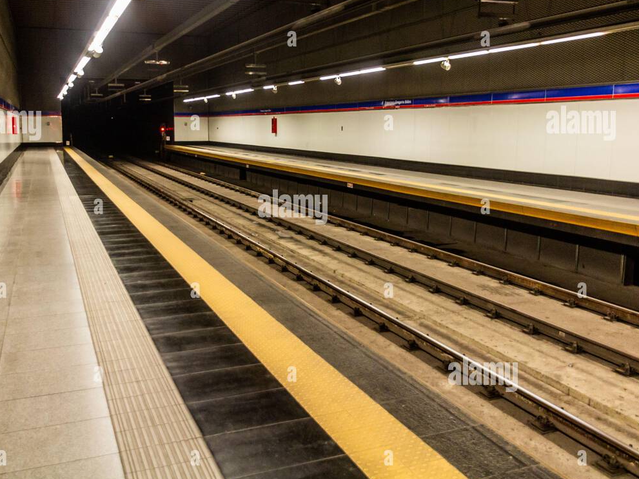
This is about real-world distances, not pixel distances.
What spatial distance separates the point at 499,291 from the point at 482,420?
163 inches

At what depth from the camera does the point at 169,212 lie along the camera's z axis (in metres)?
15.4

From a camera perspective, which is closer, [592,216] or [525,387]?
[525,387]

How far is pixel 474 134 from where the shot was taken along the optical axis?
14071mm

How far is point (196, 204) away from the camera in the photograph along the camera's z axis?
17.2 meters

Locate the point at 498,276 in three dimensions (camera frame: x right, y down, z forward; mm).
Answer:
(2797, 574, 8944)

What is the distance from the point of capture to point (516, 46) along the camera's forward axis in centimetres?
1028

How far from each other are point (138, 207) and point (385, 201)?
6.54 metres

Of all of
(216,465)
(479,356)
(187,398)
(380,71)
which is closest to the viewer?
(216,465)

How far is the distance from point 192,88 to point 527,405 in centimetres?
3311

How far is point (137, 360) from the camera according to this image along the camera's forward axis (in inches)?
183

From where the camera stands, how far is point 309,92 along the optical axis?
2223cm

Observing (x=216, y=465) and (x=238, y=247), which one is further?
(x=238, y=247)

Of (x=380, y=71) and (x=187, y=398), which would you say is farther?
(x=380, y=71)

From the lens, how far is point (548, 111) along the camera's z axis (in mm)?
11934

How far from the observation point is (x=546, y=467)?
3.76 m

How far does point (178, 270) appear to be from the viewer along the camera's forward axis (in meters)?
8.04

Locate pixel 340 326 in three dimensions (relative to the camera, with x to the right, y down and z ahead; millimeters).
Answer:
(226, 967, 6268)

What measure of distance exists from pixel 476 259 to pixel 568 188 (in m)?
2.98

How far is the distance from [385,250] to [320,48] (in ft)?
38.5

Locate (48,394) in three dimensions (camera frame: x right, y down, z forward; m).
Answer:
(-1.91, 1.10, 3.89)

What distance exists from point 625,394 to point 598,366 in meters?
0.57

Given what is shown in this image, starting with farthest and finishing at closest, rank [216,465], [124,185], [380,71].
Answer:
1. [124,185]
2. [380,71]
3. [216,465]
